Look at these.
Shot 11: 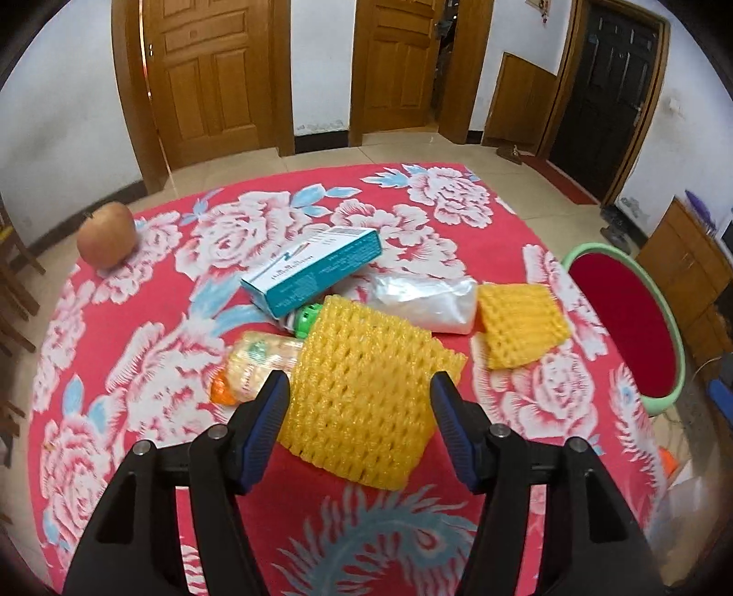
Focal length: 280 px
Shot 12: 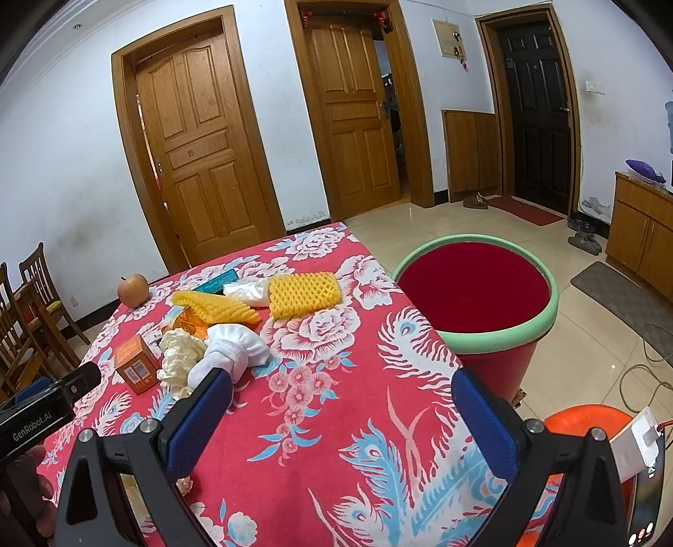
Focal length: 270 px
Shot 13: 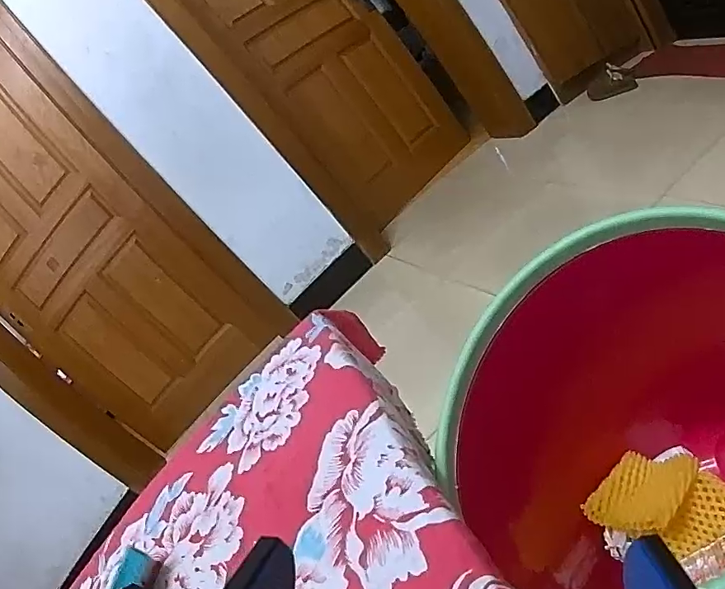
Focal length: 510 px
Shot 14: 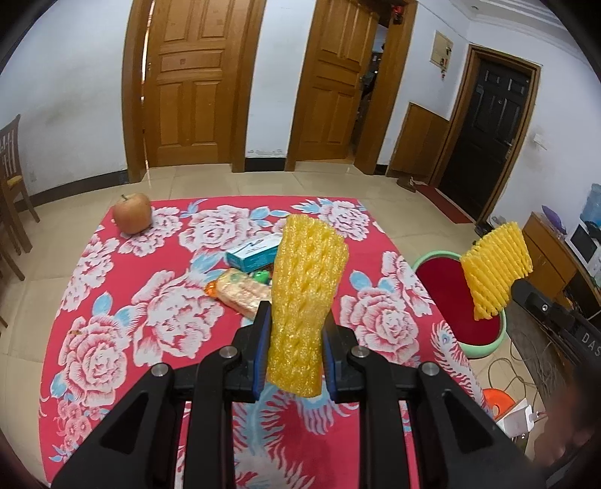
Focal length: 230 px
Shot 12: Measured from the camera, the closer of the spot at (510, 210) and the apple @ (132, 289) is the apple @ (132, 289).
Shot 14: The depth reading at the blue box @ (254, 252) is 27.7 cm.
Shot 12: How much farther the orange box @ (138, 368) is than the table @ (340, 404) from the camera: 3.0 cm.
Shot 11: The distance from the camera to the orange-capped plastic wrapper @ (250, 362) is 14.0 cm.
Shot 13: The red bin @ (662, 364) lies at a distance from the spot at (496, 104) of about 204.4 cm.
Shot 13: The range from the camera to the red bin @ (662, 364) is 32.6 cm.
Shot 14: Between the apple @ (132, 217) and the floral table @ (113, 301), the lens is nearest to the floral table.
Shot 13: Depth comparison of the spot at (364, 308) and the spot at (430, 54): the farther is the spot at (430, 54).
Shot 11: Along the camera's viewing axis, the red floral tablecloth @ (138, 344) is 16.1 cm out.
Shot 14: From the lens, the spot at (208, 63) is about 126.0 cm away.
